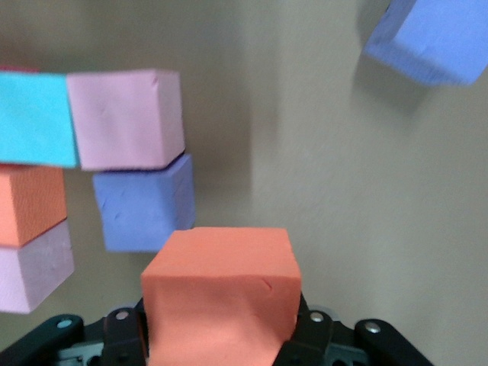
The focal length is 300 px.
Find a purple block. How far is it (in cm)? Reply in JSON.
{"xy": [146, 201], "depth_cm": 21.2}
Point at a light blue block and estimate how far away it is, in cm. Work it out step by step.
Location: (34, 117)
Opposite edges: (39, 74), (39, 163)
Apparent size = 163 - 74 = 89 px
Actual size ~ 6.0 cm
Distance = focal length * actual size / apparent size = 300 * 6.0 / 89 = 20.2 cm
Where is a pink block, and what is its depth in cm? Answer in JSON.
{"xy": [126, 117], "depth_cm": 19.4}
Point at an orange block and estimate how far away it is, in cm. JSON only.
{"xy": [27, 201], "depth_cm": 23.0}
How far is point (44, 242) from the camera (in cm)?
25.5
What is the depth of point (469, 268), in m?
0.286
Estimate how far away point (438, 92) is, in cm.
23.7
